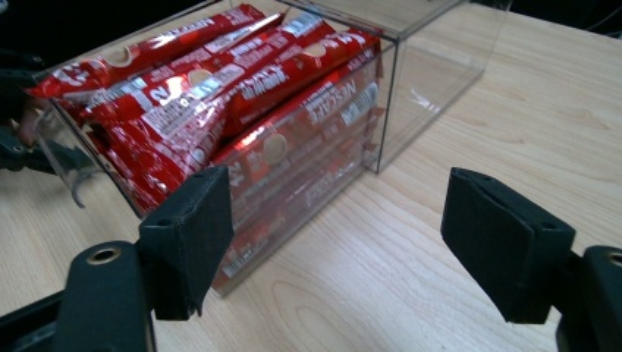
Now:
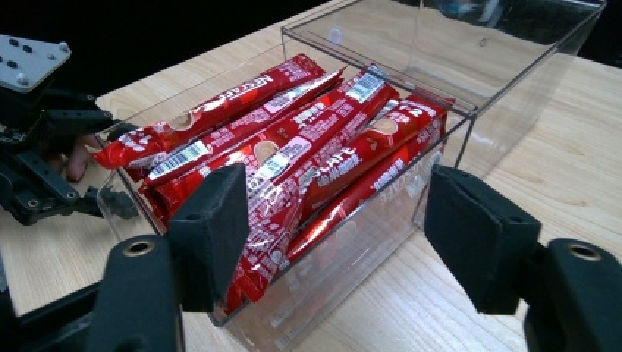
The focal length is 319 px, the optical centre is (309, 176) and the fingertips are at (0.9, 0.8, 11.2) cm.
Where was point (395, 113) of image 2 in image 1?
[325, 40]
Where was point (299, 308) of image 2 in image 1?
[242, 230]
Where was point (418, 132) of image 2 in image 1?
[349, 59]
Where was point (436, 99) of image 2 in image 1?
[366, 27]
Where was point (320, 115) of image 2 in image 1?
[255, 47]
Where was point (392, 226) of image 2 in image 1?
[332, 156]
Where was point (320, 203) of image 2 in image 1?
[248, 117]
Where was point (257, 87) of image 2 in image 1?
[198, 28]
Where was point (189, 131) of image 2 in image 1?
[128, 68]
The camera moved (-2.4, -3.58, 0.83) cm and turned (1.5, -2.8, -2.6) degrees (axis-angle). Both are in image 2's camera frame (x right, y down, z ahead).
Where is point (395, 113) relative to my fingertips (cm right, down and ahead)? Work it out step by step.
Match in image 1: (325, 40)
Lens distortion: small
Without the rotation = (325, 40) rotated by (-1.5, 2.8, 2.6) degrees = (346, 50)
Shift in y = 50 - 113 = -63 px
Pixels from centre = 50 - 176 = -126 px
Depth = (focal length * move down - pixels from centre * move ahead) / shift = (319 * (-3.58) - (-126) * 0.83) / (-63) = (-1142.02 - (-104.58)) / (-63) = -1037.44 / (-63) = 16.5 cm
Right of the camera = (x - centre x) * depth / focal length = (395 - 309) * 16.5 / 319 = 4.4 cm
Down from the camera = (y - centre y) * depth / focal length = (113 - 176) * 16.5 / 319 = -3.3 cm
Offset = (right, down, depth) - fingertips = (4.4, -3.3, 16.5) - (0.9, 0.8, 11.2) = (3.5, -4.1, 5.3) cm
Between the fingers? no
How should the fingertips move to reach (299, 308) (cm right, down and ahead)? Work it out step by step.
Match in image 1: (242, 230)
Lens distortion: small
Without the rotation = (242, 230) rotated by (-1.5, 2.8, 2.6) degrees = (255, 235)
Shift in y = 235 - 308 = -73 px
Pixels from centre = 235 - 176 = 59 px
Depth = (focal length * move down - pixels from centre * move ahead) / shift = (319 * (-3.58) - 59 * 0.83) / (-73) = (-1142.02 - 48.97) / (-73) = -1190.99 / (-73) = 16.3 cm
Right of the camera = (x - centre x) * depth / focal length = (299 - 309) * 16.3 / 319 = -0.5 cm
Down from the camera = (y - centre y) * depth / focal length = (308 - 176) * 16.3 / 319 = 6.7 cm
Offset = (right, down, depth) - fingertips = (-0.5, 6.7, 16.3) - (0.9, 0.8, 11.2) = (-1.4, 5.9, 5.1) cm
Between the fingers? no
